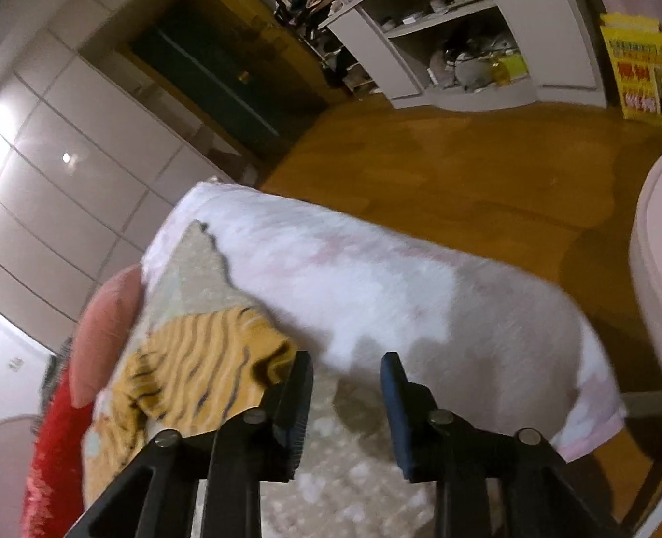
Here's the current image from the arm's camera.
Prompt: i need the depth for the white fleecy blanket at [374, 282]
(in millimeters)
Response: Depth: 216 millimeters.

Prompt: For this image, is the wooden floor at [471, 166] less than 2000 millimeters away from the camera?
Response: Yep.

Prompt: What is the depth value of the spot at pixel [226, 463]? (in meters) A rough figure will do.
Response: The camera is 0.06 meters from the spot at pixel [226, 463].

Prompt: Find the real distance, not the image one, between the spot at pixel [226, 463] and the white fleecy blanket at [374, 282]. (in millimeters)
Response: Estimated: 171 millimeters.

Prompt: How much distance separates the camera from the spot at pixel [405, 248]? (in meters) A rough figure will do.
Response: It's about 0.24 meters away.

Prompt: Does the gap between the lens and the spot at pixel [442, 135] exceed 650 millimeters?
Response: Yep.

